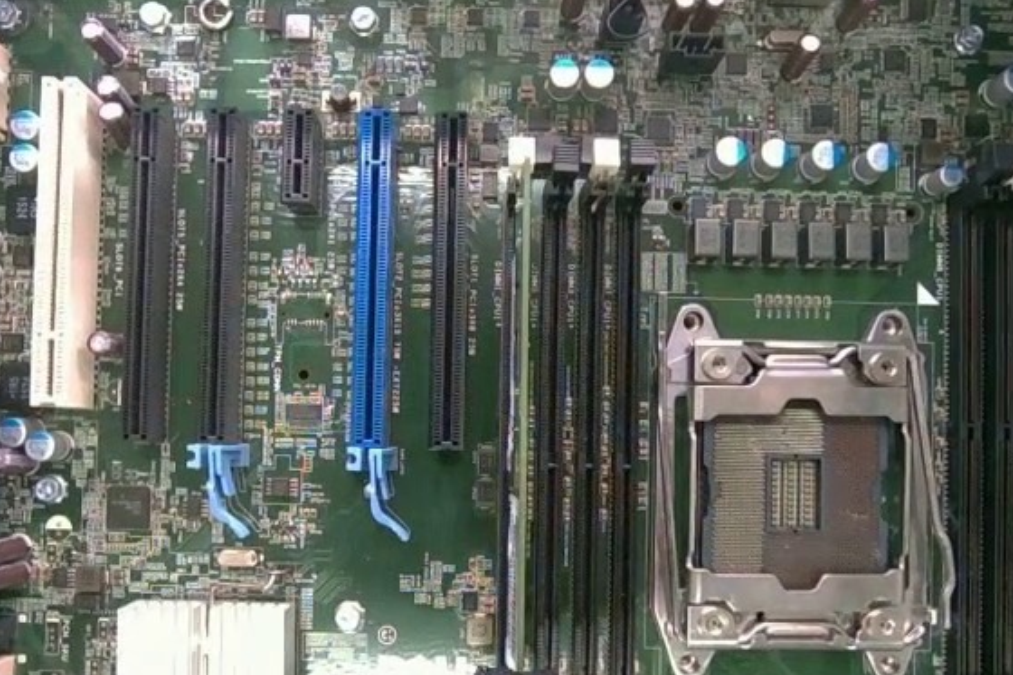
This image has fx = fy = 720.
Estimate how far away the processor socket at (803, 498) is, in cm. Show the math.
True span: about 8.3 cm
Edges: (803, 342), (803, 648)
Span in the image = 648 - 342 = 306 px
Depth = focal length * true span / span in the image = 720 * 8.3 / 306 = 19.5 cm
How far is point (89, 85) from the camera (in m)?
0.20
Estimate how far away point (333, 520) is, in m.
0.20
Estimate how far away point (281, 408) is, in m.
0.20
